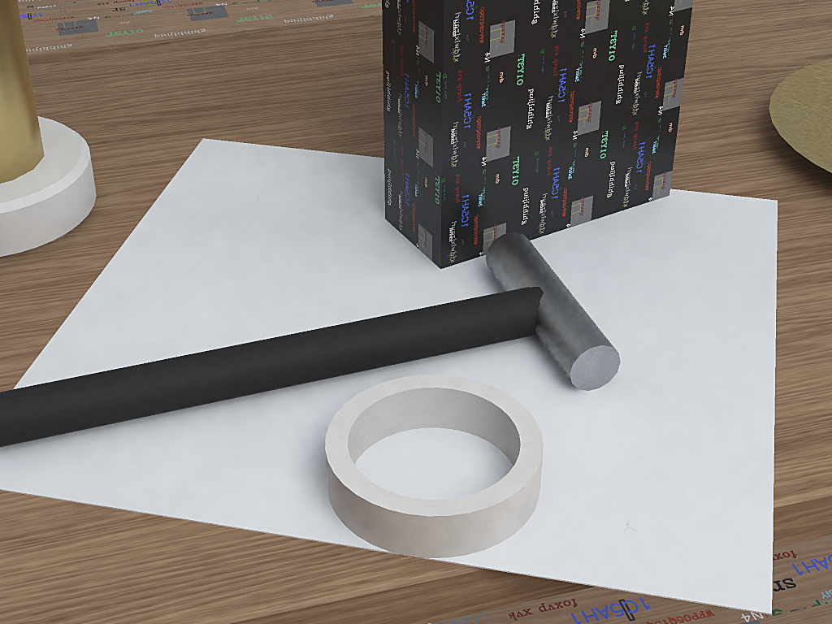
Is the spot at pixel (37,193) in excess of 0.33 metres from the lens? Yes
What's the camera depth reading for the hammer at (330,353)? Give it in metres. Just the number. 0.659
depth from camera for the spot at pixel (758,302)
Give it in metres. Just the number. 0.731
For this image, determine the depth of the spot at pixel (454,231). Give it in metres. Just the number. 0.748
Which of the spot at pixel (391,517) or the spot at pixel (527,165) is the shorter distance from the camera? spot at pixel (391,517)
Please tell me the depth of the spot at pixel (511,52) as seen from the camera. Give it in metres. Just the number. 0.705
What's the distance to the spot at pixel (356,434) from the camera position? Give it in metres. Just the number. 0.617
